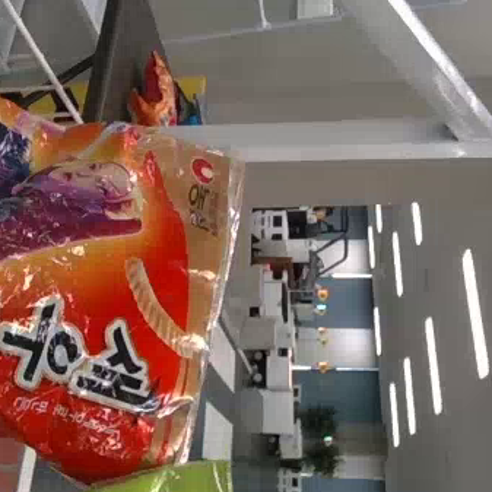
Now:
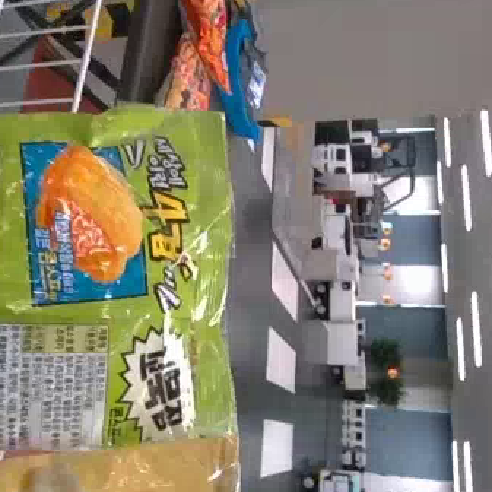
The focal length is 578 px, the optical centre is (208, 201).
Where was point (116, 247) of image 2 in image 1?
out of view
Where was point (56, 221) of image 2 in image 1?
out of view
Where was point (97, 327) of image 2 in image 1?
out of view
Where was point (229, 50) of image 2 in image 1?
hidden
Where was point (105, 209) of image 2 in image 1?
out of view
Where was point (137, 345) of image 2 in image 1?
out of view
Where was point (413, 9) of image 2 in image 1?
[357, 108]
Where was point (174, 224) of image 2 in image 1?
out of view
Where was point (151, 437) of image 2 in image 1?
out of view
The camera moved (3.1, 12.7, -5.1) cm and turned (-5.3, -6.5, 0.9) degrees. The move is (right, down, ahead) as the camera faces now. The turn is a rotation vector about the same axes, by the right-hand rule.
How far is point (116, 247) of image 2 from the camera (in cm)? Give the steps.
Same point in image 1: out of view, so can't triangulate
Depth ≈ 24.1 cm
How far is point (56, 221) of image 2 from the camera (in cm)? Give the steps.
Same point in image 1: out of view, so can't triangulate
Depth ≈ 23.4 cm
